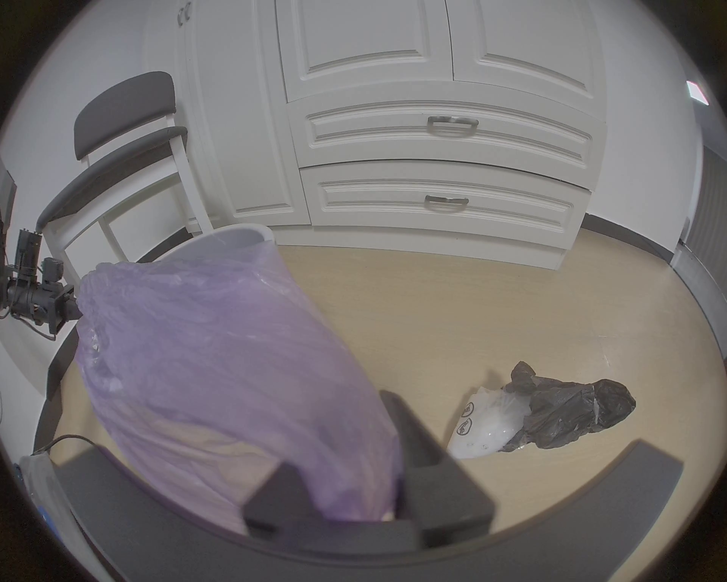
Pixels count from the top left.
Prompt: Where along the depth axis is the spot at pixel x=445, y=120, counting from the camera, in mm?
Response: 316

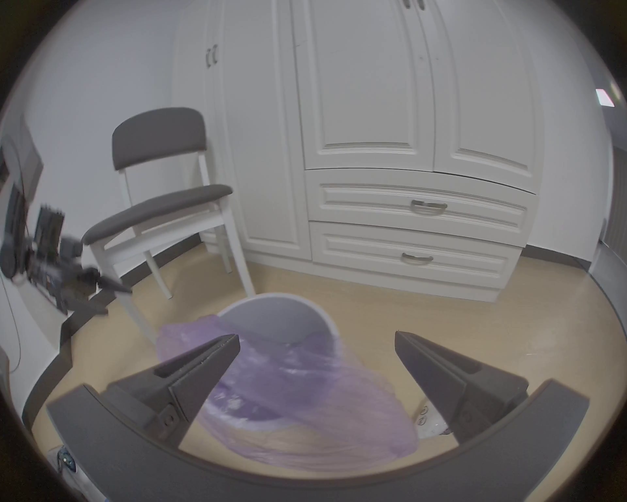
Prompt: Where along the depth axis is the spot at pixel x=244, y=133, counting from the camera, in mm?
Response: 545

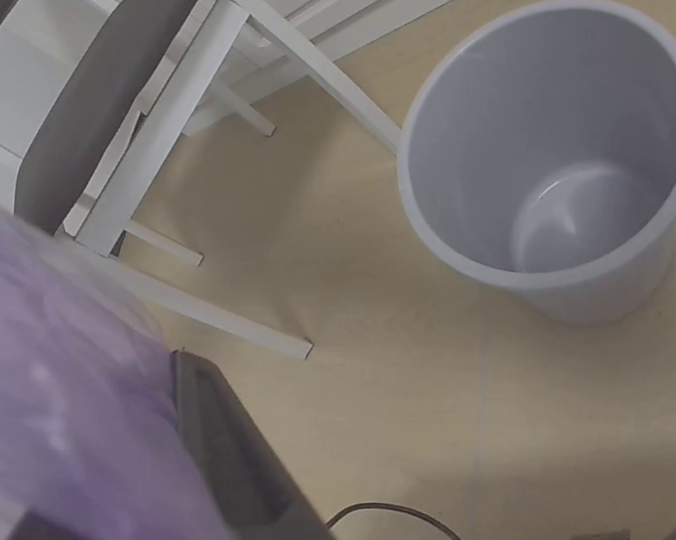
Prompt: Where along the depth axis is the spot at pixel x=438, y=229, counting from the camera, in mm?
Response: 354

